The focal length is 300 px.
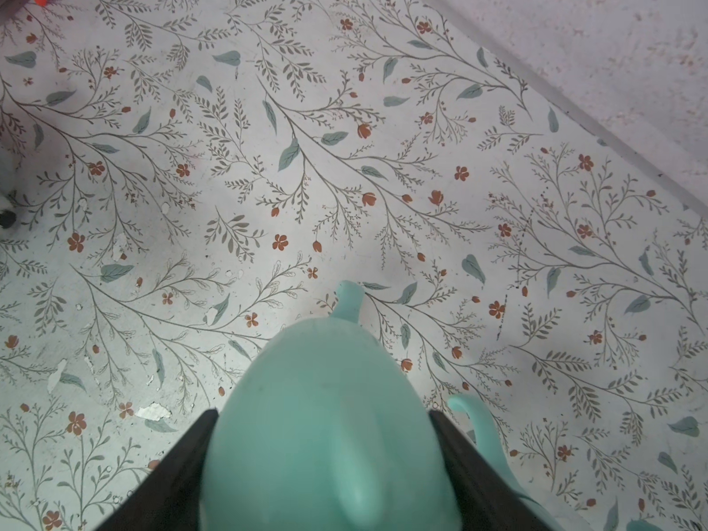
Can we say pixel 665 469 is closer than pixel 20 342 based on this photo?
No

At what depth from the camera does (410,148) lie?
34.2 cm

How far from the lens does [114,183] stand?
28.8 cm

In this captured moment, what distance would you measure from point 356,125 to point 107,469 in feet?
1.34

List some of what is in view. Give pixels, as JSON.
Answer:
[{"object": "loose mint eared cap", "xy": [330, 459]}]

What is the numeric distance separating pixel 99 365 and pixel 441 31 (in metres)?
0.51

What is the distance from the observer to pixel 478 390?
318mm

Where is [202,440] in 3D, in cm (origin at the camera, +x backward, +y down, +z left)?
(-7.7, 4.4, 4.1)

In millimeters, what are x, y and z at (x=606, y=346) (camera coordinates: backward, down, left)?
(-344, 79, -262)

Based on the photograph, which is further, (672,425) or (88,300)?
(672,425)

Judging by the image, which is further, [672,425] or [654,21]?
[672,425]

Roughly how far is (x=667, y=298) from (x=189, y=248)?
518 millimetres

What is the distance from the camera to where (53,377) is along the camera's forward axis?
258 mm

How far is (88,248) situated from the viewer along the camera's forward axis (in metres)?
0.28

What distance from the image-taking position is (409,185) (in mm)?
336

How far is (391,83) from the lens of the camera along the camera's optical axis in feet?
1.15

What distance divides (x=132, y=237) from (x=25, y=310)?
4.70 inches

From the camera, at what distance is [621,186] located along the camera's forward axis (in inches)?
14.73
